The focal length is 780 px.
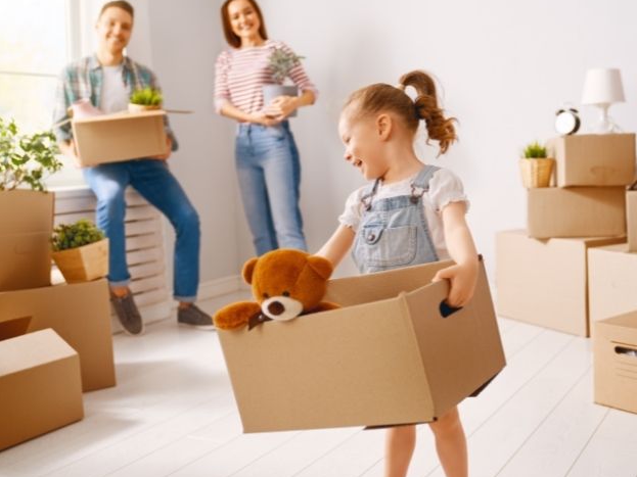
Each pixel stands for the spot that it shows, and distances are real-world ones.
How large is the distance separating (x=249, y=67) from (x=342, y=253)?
2.51 metres

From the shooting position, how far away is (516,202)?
374cm

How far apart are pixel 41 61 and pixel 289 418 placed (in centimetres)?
302

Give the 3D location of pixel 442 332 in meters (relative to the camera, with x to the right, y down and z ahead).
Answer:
(0.20, 0.15, 1.26)

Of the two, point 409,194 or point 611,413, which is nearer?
point 409,194

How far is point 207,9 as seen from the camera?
175 inches

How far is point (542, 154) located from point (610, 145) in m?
0.29

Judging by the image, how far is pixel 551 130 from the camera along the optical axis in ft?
11.8

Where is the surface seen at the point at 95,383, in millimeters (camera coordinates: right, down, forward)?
(-763, 498, 2684)

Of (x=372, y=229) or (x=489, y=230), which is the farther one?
(x=489, y=230)

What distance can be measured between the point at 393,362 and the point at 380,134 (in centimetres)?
56

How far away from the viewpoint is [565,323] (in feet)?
10.4

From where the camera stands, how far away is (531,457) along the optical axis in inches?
77.5

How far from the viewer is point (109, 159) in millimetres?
3257

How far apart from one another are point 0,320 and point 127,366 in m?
0.65

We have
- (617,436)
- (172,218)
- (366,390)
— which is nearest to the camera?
(366,390)

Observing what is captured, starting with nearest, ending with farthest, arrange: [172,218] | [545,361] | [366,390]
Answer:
[366,390] → [545,361] → [172,218]

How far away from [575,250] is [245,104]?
181 centimetres

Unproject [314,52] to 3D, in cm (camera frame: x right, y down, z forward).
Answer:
(-2, -103, 433)

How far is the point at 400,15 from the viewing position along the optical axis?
4.00 meters

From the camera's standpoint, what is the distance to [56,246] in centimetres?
275

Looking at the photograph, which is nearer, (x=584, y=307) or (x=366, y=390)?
(x=366, y=390)

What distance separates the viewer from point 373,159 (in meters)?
1.60
